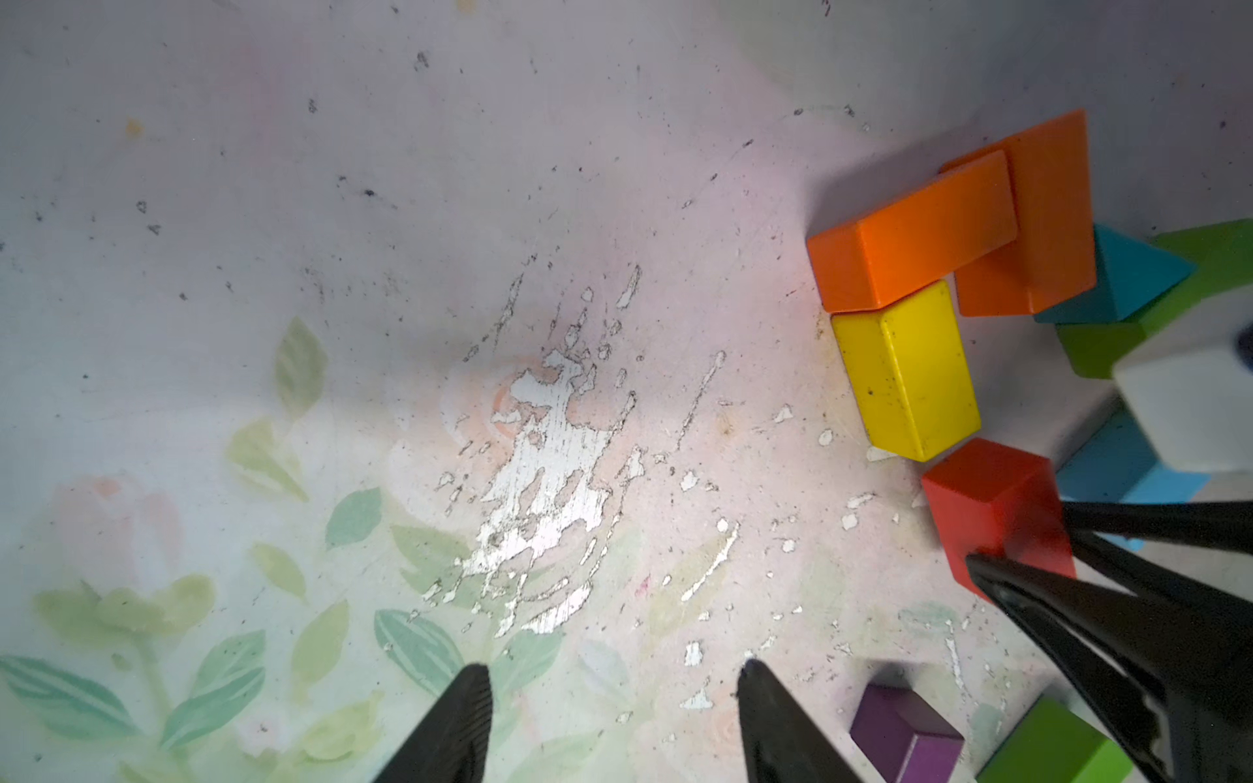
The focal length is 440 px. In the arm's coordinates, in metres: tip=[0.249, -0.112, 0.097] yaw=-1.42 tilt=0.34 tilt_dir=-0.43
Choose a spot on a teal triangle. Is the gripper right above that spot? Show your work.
Teal triangle: at (1131, 271)
Going straight down, the gripper lands at: (576, 505)
Gap right in the image ≈ 0.211 m
Gap up in the image ≈ 0.085 m
Image right, in the arm's axes = (cos(yaw), sin(yaw)) = (cos(-1.42), sin(-1.42)) = (0.150, -0.989)
Image up, in the arm's axes = (-sin(yaw), cos(yaw)) = (0.989, 0.150)
Move = gap right × image right + gap up × image up = 0.211 × (0.150, -0.989) + 0.085 × (0.989, 0.150) = (0.116, -0.196) m
Target = tip + move = (0.249, -0.112) + (0.116, -0.196) = (0.365, -0.308) m
Length of the move = √(0.116² + (-0.196)²) = 0.228 m
Lined up (within 0.02 m)? 0.228 ≥ 0.02, so no
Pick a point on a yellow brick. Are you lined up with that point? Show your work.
Yellow brick: at (902, 367)
Going straight down, the gripper lands at: (576, 505)
Gap right in the image ≈ 0.117 m
Gap up in the image ≈ 0.052 m
Image right, in the arm's axes = (cos(yaw), sin(yaw)) = (cos(-1.42), sin(-1.42)) = (0.150, -0.989)
Image up, in the arm's axes = (-sin(yaw), cos(yaw)) = (0.989, 0.150)
Move = gap right × image right + gap up × image up = 0.117 × (0.150, -0.989) + 0.052 × (0.989, 0.150) = (0.069, -0.108) m
Target = tip + move = (0.249, -0.112) + (0.069, -0.108) = (0.318, -0.220) m
Length of the move = √(0.069² + (-0.108)²) = 0.128 m
Lined up (within 0.02 m)? 0.128 ≥ 0.02, so no
